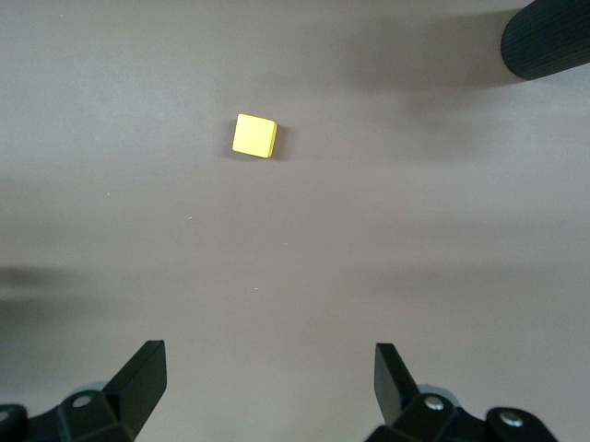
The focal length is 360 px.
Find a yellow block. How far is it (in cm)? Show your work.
Pixel: (254, 136)
Edges: (234, 132), (275, 140)
Apparent size = sqrt((275 - 234)^2 + (140 - 132)^2) = 42 px
Physical size: about 5.7 cm
Distance from the camera = focal length * physical size / apparent size = 360 * 5.7 / 42 = 48.9 cm
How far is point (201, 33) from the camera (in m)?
0.498
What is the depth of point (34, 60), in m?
0.510
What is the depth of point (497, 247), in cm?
55.3
